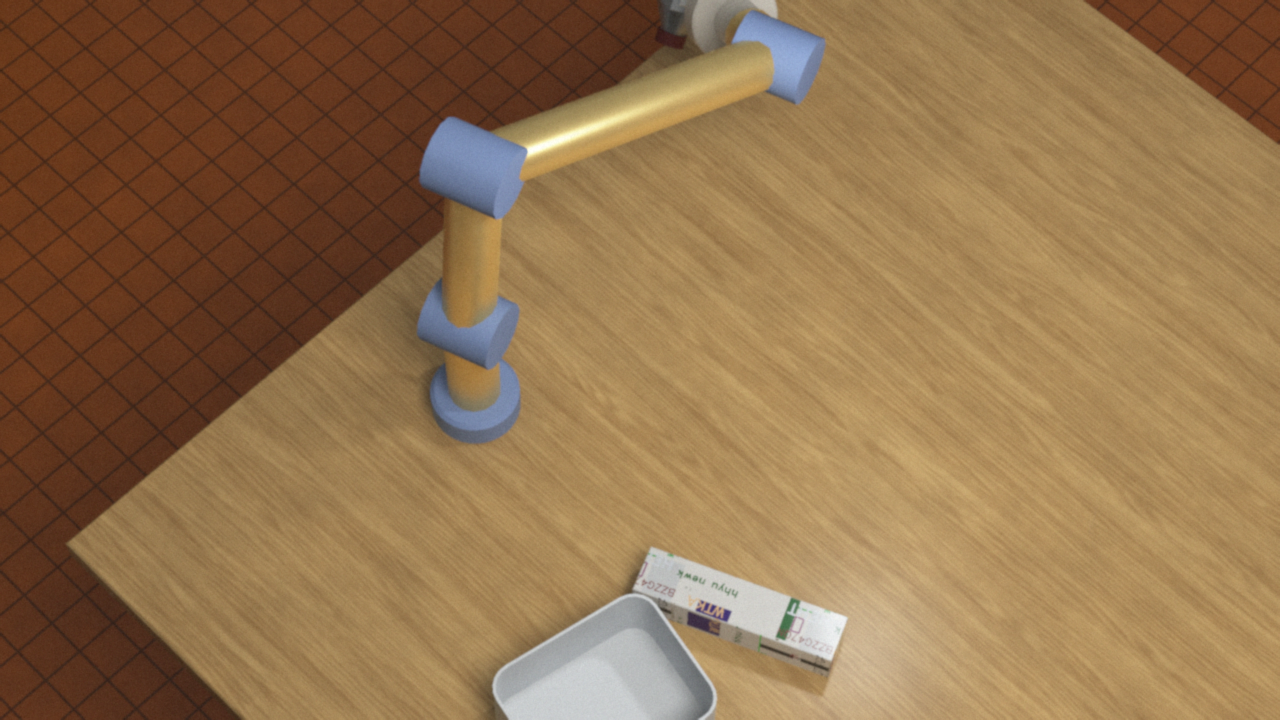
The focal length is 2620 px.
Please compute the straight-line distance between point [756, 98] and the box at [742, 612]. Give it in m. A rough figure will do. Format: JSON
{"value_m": 0.6}
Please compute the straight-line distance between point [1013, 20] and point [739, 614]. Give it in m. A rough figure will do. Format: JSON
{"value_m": 0.7}
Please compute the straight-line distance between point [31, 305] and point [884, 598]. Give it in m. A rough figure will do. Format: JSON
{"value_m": 1.6}
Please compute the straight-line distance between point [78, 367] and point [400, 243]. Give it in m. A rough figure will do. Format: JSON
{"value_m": 0.5}
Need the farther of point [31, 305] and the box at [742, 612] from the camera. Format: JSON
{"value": "point [31, 305]"}
